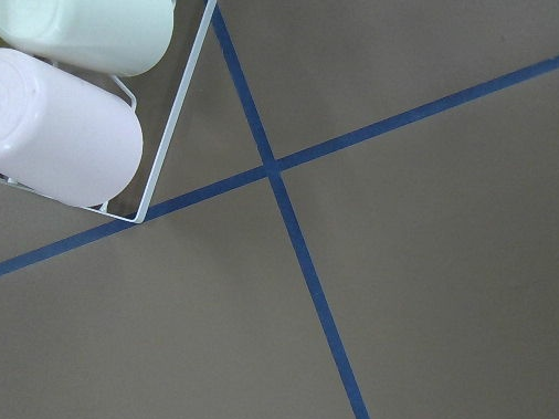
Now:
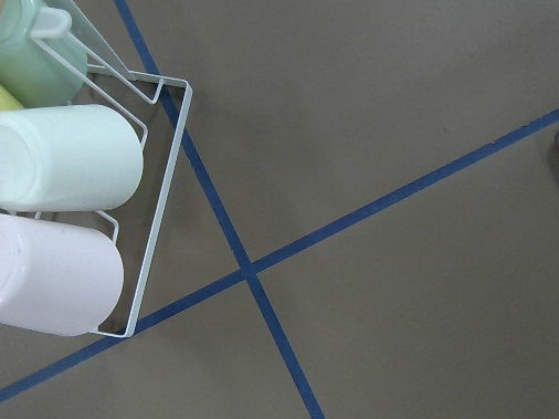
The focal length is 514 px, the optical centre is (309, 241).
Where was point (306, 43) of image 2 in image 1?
out of view
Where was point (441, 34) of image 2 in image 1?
out of view
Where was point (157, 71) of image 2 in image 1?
out of view
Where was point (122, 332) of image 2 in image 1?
[132, 217]
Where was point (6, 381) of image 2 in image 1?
[6, 255]
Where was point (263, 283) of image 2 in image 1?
[286, 183]
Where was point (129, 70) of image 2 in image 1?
out of view
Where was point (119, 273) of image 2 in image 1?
[138, 145]
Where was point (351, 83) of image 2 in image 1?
out of view
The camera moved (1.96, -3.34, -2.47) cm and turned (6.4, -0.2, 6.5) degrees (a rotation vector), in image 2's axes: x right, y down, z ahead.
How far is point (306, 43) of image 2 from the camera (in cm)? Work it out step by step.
Match in image 1: out of view, so can't triangulate
Estimated depth ≈ 46.5 cm
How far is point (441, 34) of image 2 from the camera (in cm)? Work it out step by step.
Match in image 1: out of view, so can't triangulate
Estimated depth ≈ 45.8 cm
